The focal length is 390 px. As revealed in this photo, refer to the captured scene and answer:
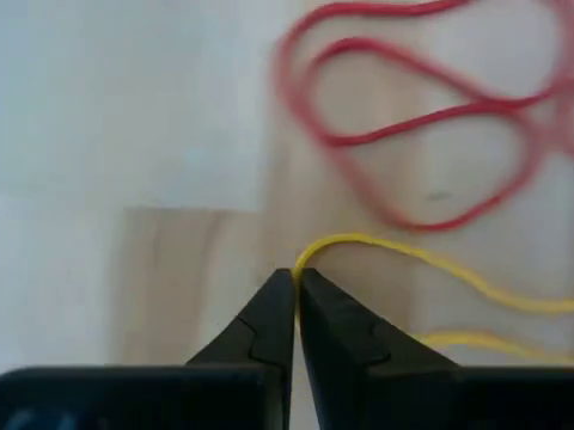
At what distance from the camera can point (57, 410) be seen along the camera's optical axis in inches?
1.33

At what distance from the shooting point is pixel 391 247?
0.314ft

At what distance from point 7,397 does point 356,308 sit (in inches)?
2.41

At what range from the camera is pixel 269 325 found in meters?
0.07

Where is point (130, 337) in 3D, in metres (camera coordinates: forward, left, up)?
(0.092, 0.038, -0.030)

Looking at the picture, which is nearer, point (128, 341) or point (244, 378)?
point (244, 378)

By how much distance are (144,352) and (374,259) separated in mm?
61

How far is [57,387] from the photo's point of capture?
0.108 ft

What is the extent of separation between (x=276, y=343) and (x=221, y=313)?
0.107 ft

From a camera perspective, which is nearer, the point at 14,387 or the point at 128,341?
the point at 14,387

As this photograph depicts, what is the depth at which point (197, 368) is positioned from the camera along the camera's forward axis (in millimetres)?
35

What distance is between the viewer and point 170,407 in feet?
0.11

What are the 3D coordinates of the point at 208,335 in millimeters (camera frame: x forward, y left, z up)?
(94, 19, -30)

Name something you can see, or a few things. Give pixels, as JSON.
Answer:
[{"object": "yellow band", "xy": [449, 269]}]

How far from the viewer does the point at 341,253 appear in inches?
3.76

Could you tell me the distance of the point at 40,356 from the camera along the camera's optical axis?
0.09 meters
